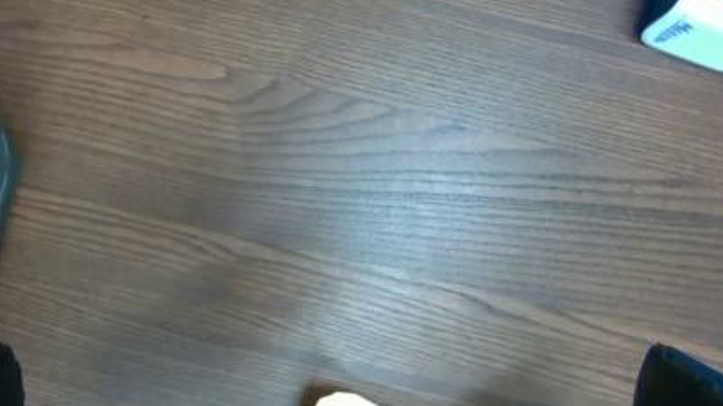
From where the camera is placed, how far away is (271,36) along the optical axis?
0.437 meters

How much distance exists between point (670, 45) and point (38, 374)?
53.6cm

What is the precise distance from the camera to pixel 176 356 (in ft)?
1.391

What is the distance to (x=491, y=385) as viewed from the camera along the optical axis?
45.0cm

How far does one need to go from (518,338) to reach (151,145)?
31.3cm

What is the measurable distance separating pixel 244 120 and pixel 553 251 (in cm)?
25.6

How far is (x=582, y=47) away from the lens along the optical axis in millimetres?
465

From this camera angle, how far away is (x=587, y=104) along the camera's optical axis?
464 millimetres

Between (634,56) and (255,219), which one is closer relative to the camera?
(255,219)

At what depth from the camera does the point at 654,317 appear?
1.530ft

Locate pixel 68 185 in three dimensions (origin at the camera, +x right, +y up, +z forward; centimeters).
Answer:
(-21.8, 1.3, 41.7)

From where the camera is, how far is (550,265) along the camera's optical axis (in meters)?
0.458

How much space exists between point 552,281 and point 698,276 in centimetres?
11.7

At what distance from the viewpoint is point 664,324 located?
0.467 meters

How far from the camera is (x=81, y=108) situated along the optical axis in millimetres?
419

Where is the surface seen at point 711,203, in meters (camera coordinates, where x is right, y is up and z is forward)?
(0.273, 0.001, 0.474)

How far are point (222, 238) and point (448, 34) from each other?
0.234 m

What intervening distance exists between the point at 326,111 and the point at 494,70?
135mm

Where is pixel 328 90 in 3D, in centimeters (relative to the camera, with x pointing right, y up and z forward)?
(-2.6, 8.6, 44.1)

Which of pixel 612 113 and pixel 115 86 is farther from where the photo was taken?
pixel 612 113
